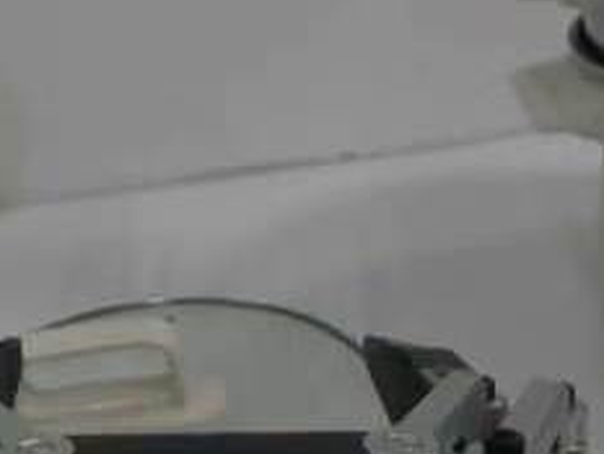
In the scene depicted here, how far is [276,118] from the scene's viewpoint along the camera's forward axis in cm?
73.5

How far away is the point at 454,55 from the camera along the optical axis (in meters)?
0.719

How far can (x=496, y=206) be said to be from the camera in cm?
62.8

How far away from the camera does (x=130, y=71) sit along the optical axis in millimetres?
713

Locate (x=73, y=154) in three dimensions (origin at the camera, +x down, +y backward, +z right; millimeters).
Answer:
(-64, -741, -204)

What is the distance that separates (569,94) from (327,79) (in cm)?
34.2

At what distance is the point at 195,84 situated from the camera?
2.364 ft

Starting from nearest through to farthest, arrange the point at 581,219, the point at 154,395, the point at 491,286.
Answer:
the point at 154,395 < the point at 491,286 < the point at 581,219

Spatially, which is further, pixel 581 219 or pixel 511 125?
pixel 511 125

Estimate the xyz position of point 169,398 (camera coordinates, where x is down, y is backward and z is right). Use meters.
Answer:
(0.079, -0.401, -0.063)

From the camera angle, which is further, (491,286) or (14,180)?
(14,180)

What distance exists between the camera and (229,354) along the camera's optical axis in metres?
0.487

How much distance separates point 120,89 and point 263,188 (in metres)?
0.150

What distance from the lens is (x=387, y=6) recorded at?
0.701 m

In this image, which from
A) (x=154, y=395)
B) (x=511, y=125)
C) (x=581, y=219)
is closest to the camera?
(x=154, y=395)

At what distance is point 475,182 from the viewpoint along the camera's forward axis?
67.0cm

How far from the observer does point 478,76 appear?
0.727 metres

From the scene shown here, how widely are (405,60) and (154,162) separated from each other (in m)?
0.231

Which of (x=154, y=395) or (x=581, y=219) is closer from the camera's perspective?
(x=154, y=395)

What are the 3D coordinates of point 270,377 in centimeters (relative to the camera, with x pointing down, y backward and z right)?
(7.9, -46.3, -1.8)

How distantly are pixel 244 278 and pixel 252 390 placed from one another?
0.127m

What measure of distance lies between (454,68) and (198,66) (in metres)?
0.211

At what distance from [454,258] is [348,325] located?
0.099 metres
